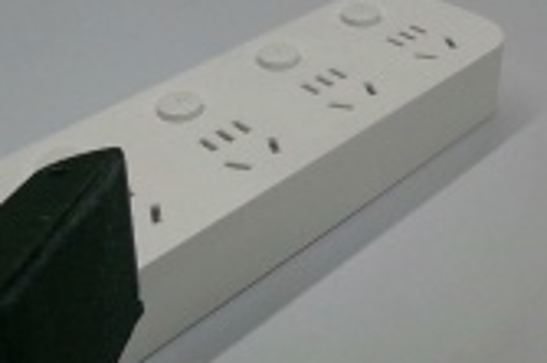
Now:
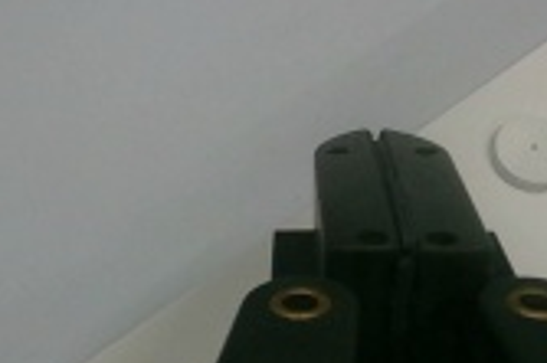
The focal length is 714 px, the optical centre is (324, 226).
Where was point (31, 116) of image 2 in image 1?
[7, 110]
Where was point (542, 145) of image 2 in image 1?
[281, 51]
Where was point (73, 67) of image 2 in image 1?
[34, 89]
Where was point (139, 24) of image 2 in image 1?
[75, 70]
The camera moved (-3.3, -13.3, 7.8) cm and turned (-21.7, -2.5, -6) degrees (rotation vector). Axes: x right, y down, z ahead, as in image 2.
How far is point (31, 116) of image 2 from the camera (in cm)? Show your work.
In image 1: (7, 110)
Lens distortion: small
With the camera's turn undone = (7, 110) rotated by (21.7, 2.5, 6) degrees = (28, -234)
Shift in y = -234 - 116 = -350 px
Pixels from centre = -234 - 226 = -460 px
Depth = (focal length * move down - pixels from centre * move ahead) / shift = (714 * (-13.3) - (-460) * 7.8) / (-350) = (-9496.2 - (-3588)) / (-350) = -5908.2 / (-350) = 16.9 cm
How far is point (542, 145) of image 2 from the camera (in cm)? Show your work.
In image 1: (281, 51)
Lens distortion: small
With the camera's turn undone = (281, 51) rotated by (21.7, 2.5, 6) degrees = (345, -285)
Shift in y = -285 - 145 = -430 px
Pixels from centre = -285 - 226 = -511 px
Depth = (focal length * move down - pixels from centre * move ahead) / shift = (714 * (-13.3) - (-511) * 7.8) / (-430) = (-9496.2 - (-3985.8)) / (-430) = -5510.4 / (-430) = 12.8 cm
